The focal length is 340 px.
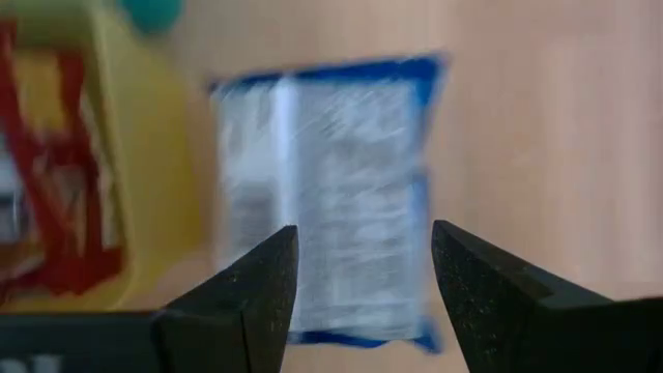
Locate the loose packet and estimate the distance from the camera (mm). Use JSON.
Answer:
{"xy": [326, 197], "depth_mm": 154}

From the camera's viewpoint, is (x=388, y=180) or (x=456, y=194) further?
(x=456, y=194)

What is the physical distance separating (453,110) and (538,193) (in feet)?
0.210

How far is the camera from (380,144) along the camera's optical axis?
152mm

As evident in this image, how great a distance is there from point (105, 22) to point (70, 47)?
0.111ft

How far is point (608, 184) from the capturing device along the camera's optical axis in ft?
0.582

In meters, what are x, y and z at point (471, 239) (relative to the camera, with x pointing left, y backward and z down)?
(-0.039, -0.091, 0.015)

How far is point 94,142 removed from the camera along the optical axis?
6.74 inches

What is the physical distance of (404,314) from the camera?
0.511 ft

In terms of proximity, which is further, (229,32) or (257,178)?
(229,32)

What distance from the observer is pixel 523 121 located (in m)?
0.180

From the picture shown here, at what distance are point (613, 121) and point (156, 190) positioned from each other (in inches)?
9.40

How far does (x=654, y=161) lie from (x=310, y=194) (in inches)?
7.20

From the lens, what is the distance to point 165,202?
6.63 inches

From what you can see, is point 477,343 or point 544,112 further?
point 544,112

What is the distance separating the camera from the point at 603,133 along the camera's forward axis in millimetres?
178

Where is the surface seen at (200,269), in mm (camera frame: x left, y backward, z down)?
(75, -194, 49)

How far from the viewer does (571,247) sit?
17.9 centimetres
